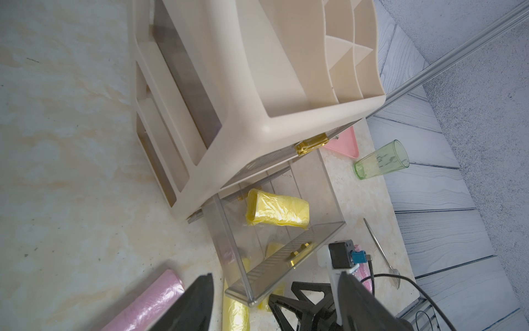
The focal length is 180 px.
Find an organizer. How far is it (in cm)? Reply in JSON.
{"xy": [291, 74], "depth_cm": 15.4}
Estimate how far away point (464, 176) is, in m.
0.601
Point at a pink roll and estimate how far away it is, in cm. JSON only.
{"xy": [162, 293], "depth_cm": 22.6}
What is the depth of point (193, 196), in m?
0.185
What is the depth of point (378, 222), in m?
0.613
